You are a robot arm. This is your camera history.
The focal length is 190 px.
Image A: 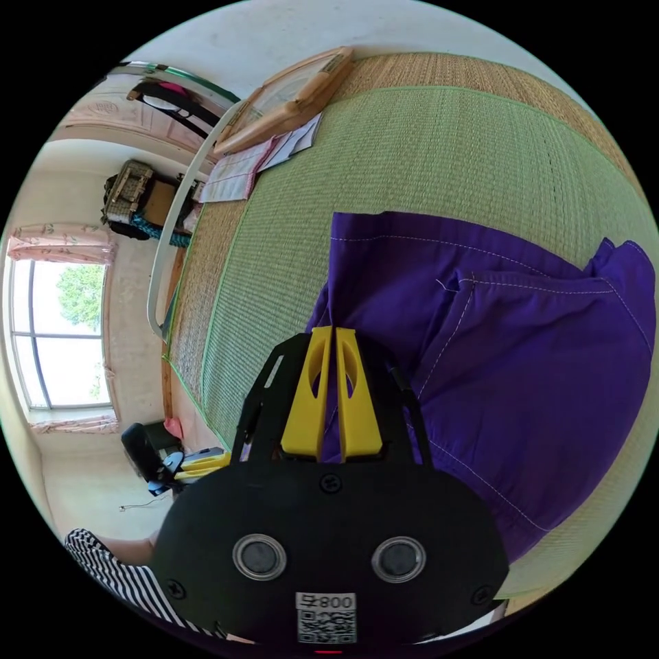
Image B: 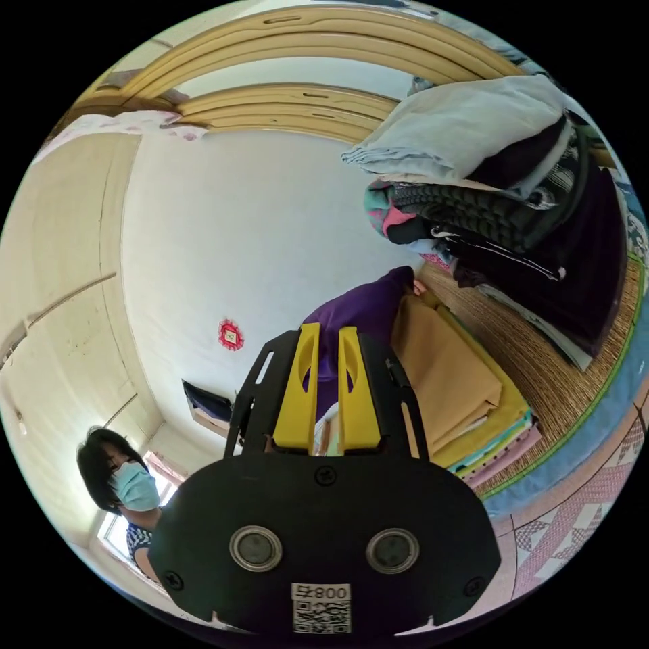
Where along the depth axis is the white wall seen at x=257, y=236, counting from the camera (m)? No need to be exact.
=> 1.15 m
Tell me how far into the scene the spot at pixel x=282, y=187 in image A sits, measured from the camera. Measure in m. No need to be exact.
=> 0.29 m
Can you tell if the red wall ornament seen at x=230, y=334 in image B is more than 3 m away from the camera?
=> No
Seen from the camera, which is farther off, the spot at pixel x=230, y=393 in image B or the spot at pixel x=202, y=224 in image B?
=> The spot at pixel x=230, y=393 in image B
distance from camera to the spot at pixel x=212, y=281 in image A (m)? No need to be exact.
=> 0.41 m
